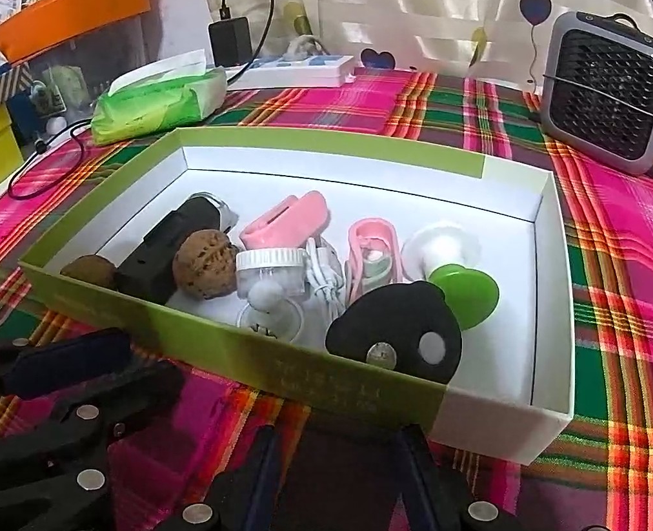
**For this image, determine the depth of the spot at pixel (321, 284). Measure in inches.**
6.3 inches

**How far is the spot at pixel (489, 61) from me, looking through this camera in inches?**
17.2 inches

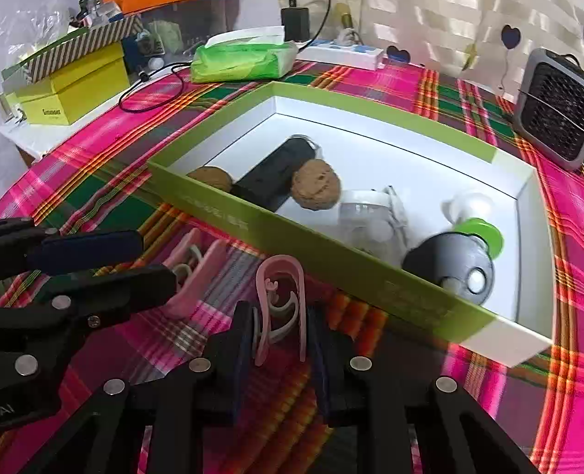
**For this image, determine the depth of the spot at pixel (474, 80). Measure in inches.**
14.8 inches

**How far is the spot at pixel (159, 108) from me, looking through this camera in inches?**
11.8 inches

